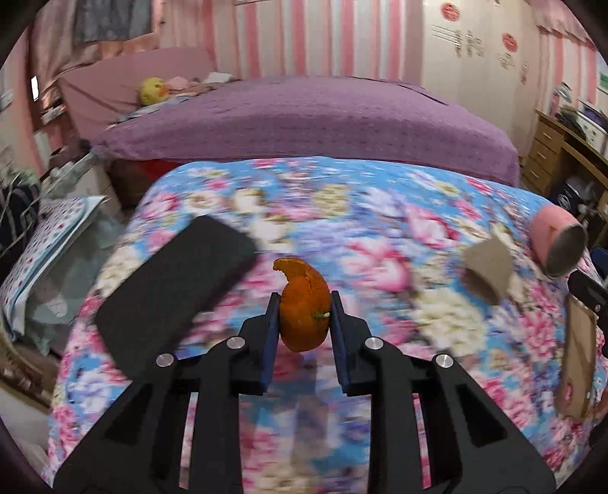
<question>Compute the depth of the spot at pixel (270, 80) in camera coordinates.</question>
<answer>1528 millimetres</answer>
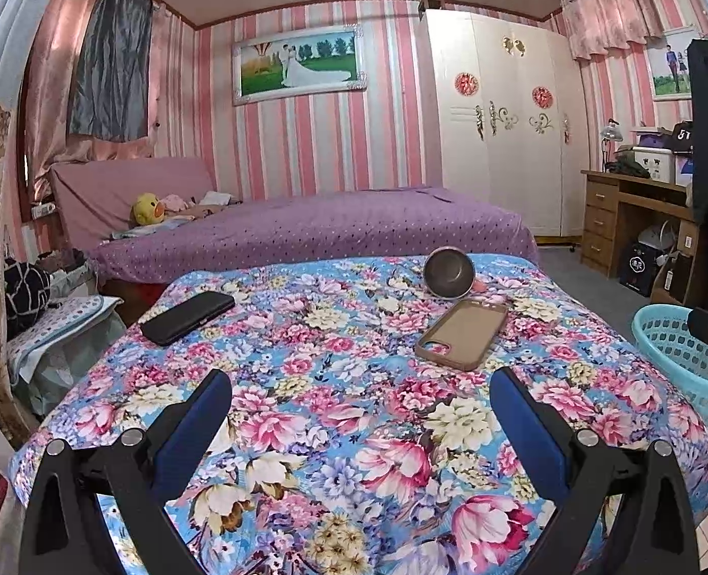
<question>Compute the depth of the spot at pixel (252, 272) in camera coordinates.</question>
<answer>611 millimetres</answer>
